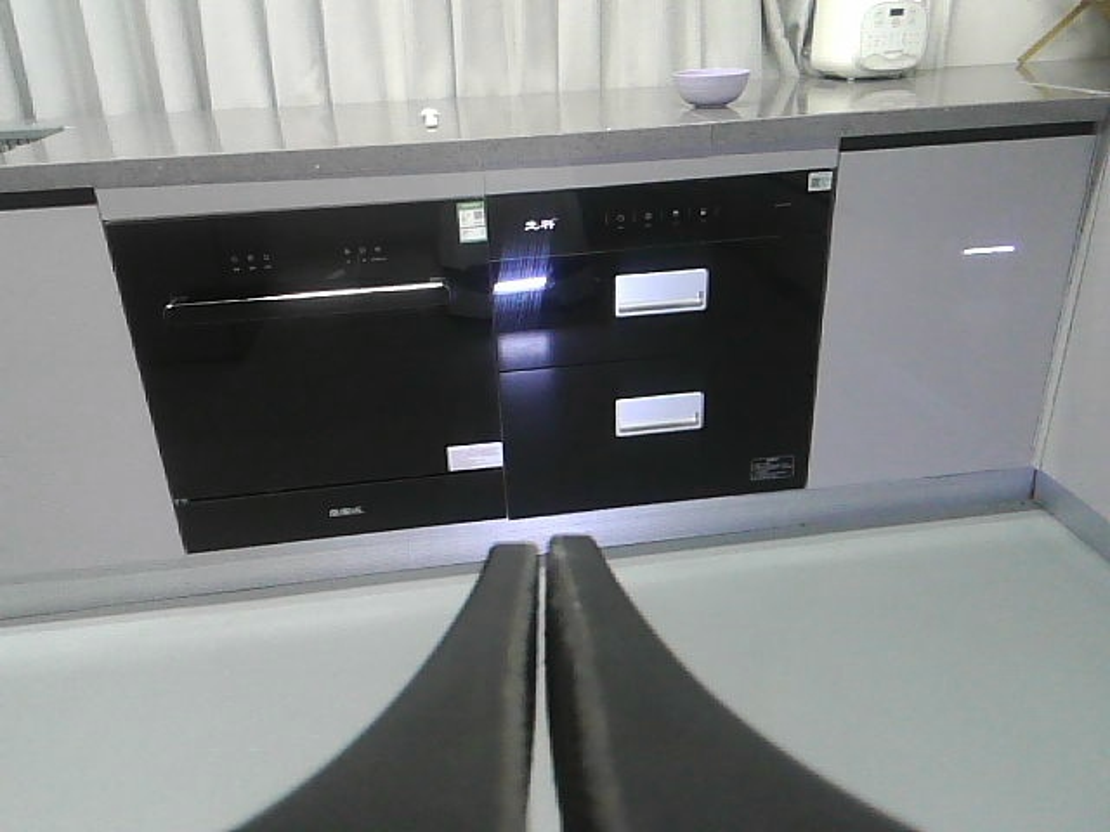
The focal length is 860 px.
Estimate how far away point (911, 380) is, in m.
1.62
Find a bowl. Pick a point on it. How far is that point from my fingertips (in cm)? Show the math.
Where the fingertips would meet: at (538, 594), depth ~ 12.0 cm
Bowl: at (706, 87), depth ~ 148.2 cm
Forward = object depth - fingertip depth = 148.2 - 12.0 = 136.2 cm
Right of the fingertips ~ 29.2 cm
Down from the fingertips ~ -53.2 cm
Distance = sqrt(forward**2 + right**2 + down**2) = sqrt(136.2**2 + 29.2**2 + (-53.2)**2) = 149.1 cm
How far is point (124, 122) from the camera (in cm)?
171.6
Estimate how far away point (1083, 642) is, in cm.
141.4
